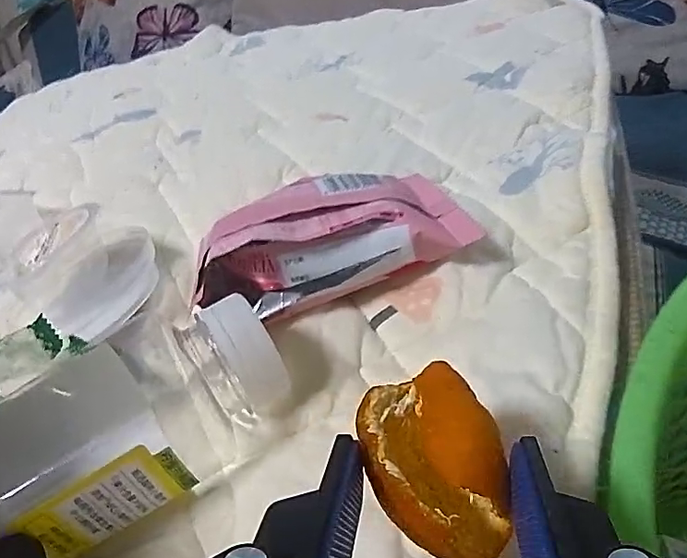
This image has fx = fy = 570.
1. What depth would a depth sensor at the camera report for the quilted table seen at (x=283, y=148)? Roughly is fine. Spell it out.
Fourteen inches.
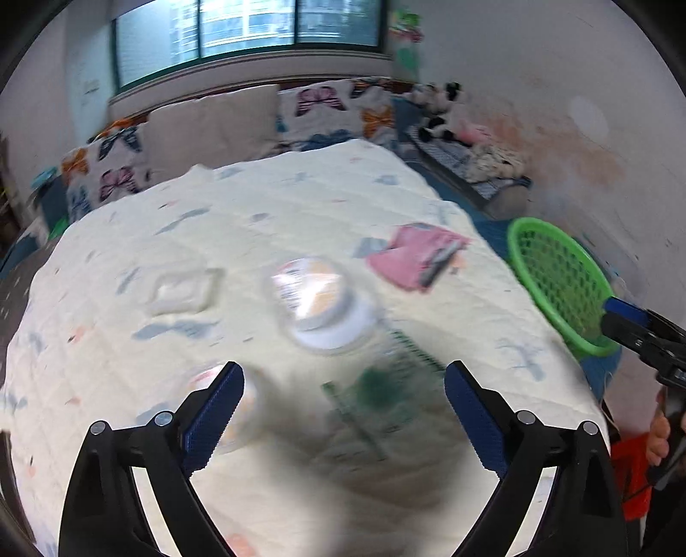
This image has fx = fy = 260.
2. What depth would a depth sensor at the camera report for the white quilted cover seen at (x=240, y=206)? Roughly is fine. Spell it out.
Fourteen inches.
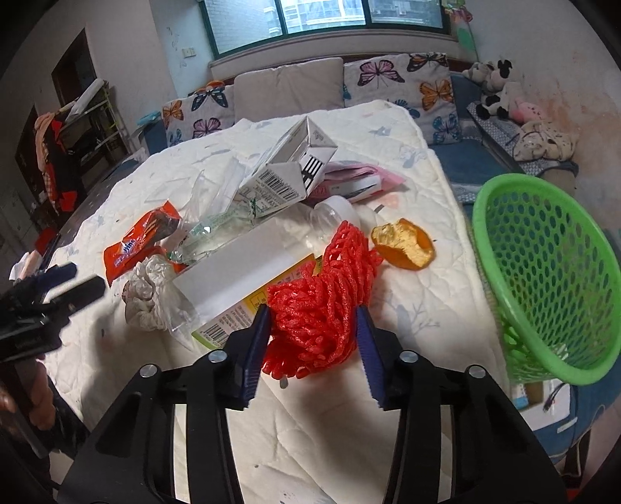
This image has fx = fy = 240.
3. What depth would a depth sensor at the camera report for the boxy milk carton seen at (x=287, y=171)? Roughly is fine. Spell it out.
Seven inches.
